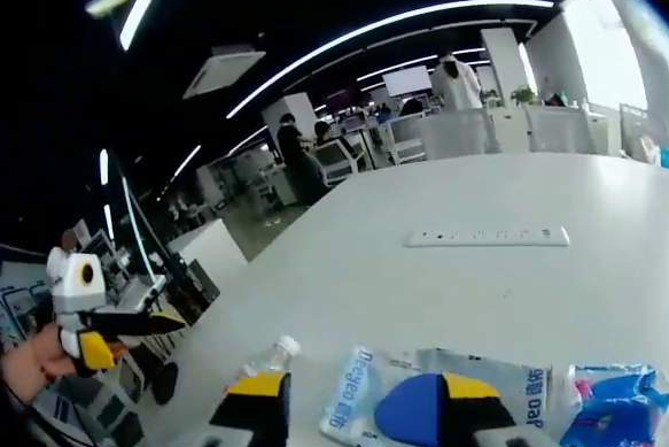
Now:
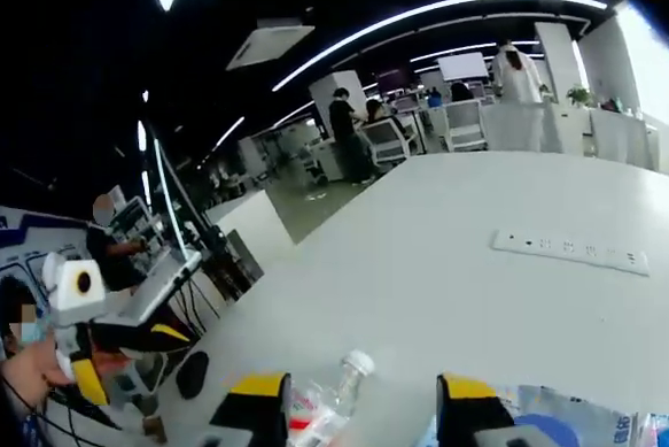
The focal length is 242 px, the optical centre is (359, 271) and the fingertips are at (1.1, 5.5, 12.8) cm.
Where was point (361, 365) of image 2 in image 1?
[289, 347]
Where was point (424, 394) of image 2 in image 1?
[340, 366]
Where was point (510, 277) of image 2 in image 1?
[419, 267]
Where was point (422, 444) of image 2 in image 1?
[334, 400]
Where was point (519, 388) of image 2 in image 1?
[417, 352]
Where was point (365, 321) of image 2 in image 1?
[298, 316]
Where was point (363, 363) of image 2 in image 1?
[290, 345]
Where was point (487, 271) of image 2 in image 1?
[399, 265]
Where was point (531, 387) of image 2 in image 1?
[428, 350]
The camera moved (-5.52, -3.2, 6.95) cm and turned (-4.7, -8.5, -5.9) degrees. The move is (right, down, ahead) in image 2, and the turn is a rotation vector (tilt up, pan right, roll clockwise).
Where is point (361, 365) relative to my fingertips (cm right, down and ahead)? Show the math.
In image 1: (289, 347)
Lens distortion: small
Corrected for the turn = (289, 347) rotated by (4.7, 8.5, 5.9) degrees = (322, 318)
Shift in y = 318 - 365 = -47 px
Pixels from centre = 318 - 271 = 47 px
Depth = (focal length * move down - pixels from centre * move ahead) / shift = (242 * (-3.2) - 47 * 6.95) / (-47) = (-774.4 - 326.65) / (-47) = -1101.05 / (-47) = 23.4 cm
Right of the camera: about 0.2 cm
Down from the camera: about 9.6 cm
Offset = (right, down, depth) - fingertips = (0.2, 9.6, 23.4) - (1.1, 5.5, 12.8) = (-0.9, 4.1, 10.6) cm
If I closed now, would that point be between the fingertips? no
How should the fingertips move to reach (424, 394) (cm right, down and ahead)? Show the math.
In image 1: (340, 366)
Lens distortion: too large to triangulate
Depth: about 21.3 cm
Right of the camera: about 6.4 cm
Down from the camera: about 12.3 cm
Offset = (right, down, depth) - fingertips = (6.4, 12.3, 21.3) - (1.1, 5.5, 12.8) = (5.3, 6.8, 8.5) cm
If I closed now, would that point be between the fingertips? no
